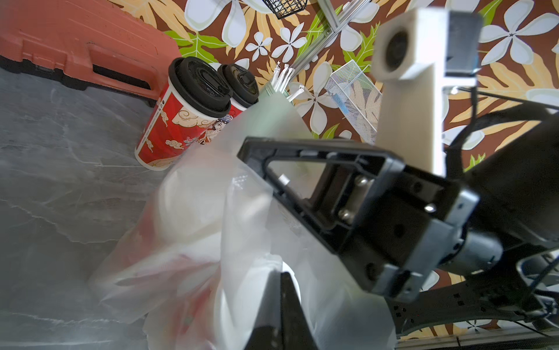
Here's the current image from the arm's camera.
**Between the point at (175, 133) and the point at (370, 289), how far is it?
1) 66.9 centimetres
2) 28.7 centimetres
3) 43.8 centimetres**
2

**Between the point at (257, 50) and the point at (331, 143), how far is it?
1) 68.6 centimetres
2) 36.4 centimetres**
1

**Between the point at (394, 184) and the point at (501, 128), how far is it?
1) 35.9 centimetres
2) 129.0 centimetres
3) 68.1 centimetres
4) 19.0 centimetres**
3

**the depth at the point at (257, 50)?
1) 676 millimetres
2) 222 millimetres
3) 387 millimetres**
1

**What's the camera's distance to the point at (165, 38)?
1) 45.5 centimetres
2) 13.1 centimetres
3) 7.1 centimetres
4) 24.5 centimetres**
1

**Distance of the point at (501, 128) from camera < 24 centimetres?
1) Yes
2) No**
2

